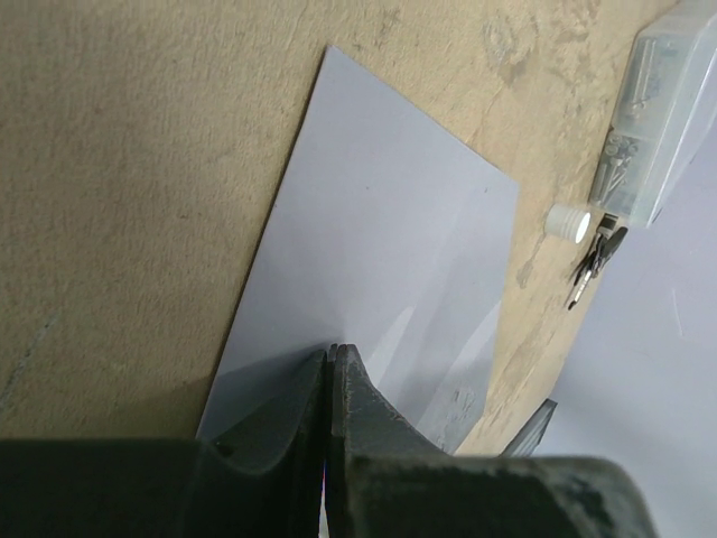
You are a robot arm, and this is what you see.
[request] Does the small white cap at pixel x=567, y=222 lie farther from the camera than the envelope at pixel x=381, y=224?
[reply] Yes.
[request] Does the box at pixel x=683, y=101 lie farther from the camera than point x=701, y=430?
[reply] No.
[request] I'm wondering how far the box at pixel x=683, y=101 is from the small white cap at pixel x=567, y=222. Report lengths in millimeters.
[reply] About 106 millimeters, straight-line.
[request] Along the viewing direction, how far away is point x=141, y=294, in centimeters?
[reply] Around 9 centimeters.
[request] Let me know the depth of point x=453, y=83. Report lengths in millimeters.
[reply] It's about 150 millimeters away.
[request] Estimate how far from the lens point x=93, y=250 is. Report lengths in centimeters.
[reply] Roughly 8 centimeters from the viewpoint.
